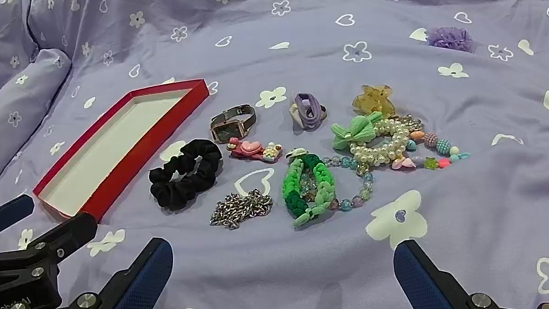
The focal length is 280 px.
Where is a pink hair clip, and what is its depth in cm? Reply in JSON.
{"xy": [253, 150], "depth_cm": 28.1}
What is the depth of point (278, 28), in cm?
51.2
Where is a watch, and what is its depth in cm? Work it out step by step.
Pixel: (231, 123)
Edge pixels: (210, 131), (256, 117)
Size in pixels = sqrt((256 - 210)^2 + (131 - 117)^2) = 48 px
True size: about 5.6 cm
Depth = focal length * true size / size in pixels = 280 * 5.6 / 48 = 32.7 cm
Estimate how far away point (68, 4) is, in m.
0.58
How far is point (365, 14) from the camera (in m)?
0.47
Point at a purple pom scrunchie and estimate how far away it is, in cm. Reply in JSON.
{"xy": [450, 37], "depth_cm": 32.9}
